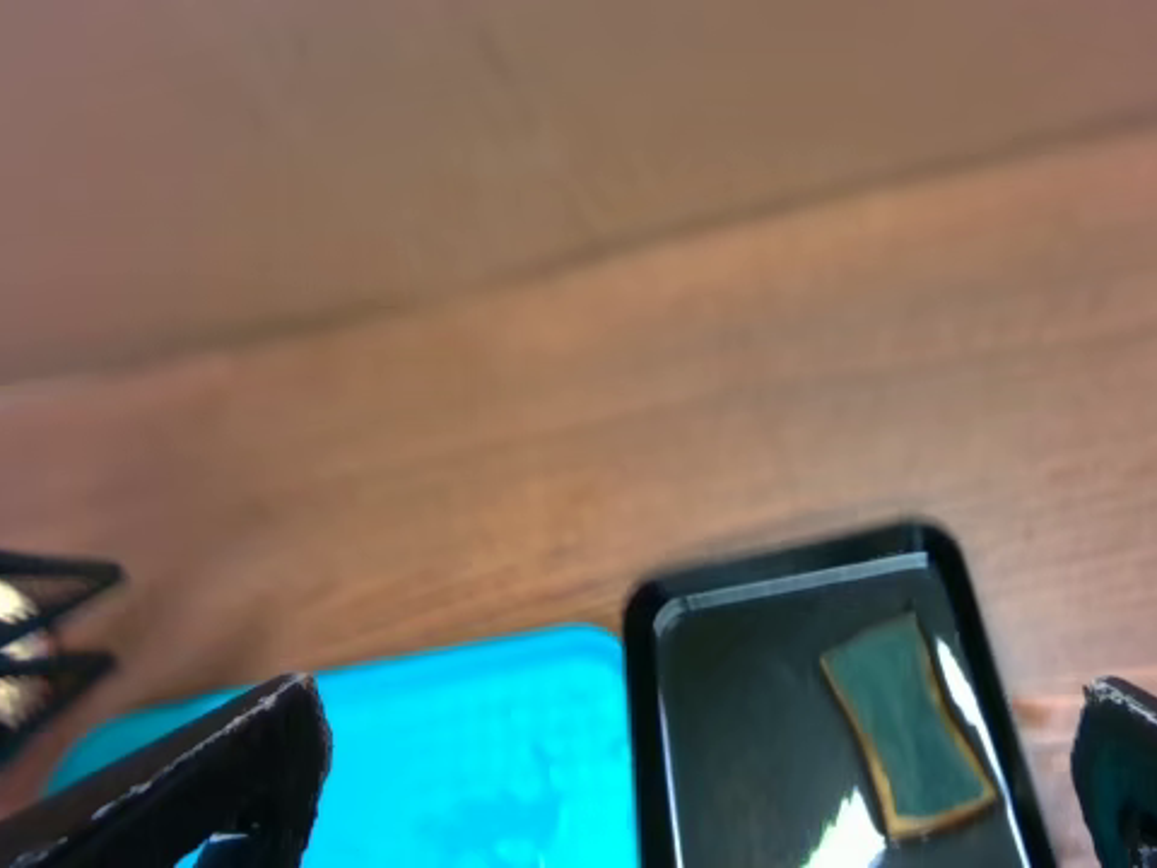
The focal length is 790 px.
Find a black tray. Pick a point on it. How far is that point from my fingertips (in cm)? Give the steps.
Where the fingertips would meet: at (695, 718), depth ~ 9.5 cm
Black tray: at (748, 767), depth ~ 41.5 cm
Ahead = object depth - fingertip depth = 41.5 - 9.5 = 32.0 cm
Right of the fingertips ~ 2.8 cm
Down from the fingertips ~ 14.5 cm
Distance = sqrt(ahead**2 + right**2 + down**2) = sqrt(32.0**2 + 2.8**2 + 14.5**2) = 35.2 cm
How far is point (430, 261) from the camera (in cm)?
63.8
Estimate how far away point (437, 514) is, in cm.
55.9
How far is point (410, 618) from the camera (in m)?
0.522
